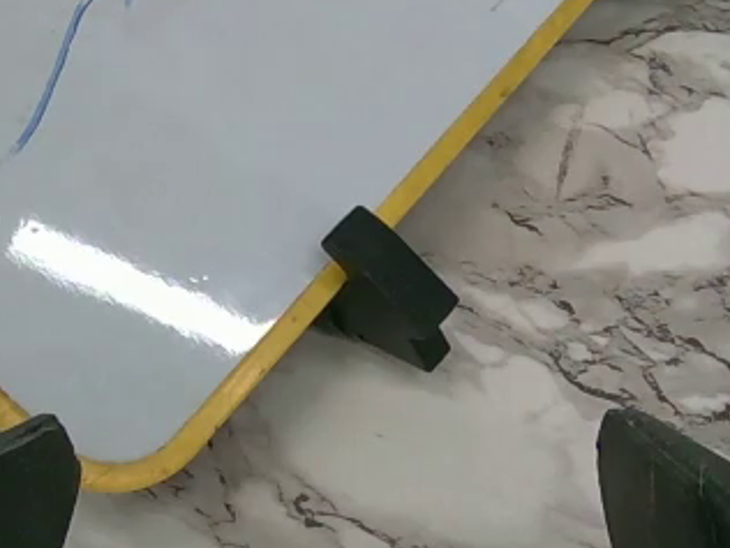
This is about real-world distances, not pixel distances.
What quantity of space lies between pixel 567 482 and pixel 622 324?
43 mm

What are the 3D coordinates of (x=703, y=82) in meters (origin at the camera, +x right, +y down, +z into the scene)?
(0.096, -0.054, 0.258)

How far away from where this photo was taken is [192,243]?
19.8 cm

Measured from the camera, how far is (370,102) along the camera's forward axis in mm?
220

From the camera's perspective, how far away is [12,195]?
0.19 m

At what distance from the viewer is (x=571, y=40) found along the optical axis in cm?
27.6

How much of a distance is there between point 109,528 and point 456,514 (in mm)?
81

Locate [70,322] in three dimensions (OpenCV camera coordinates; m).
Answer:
(-0.060, 0.010, 0.186)

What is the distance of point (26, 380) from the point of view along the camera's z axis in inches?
7.13

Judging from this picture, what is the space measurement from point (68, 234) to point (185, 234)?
0.02 meters

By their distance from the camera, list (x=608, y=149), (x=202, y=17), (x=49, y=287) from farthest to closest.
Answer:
(x=608, y=149) > (x=202, y=17) > (x=49, y=287)

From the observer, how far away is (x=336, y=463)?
0.689 feet

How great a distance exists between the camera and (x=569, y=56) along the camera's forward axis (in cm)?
27.3

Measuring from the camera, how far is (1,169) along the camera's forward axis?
19.1 centimetres

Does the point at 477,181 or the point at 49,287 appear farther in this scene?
the point at 477,181

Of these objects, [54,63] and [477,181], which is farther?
[477,181]

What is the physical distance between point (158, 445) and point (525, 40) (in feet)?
0.45

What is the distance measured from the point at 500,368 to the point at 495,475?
0.089 feet

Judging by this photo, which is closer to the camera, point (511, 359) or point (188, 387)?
point (188, 387)

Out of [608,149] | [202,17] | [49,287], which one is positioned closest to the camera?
[49,287]

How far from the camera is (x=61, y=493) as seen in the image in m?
0.14

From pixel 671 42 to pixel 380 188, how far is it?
0.373ft

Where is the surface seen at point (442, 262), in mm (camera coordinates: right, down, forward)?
(20, -3, 238)
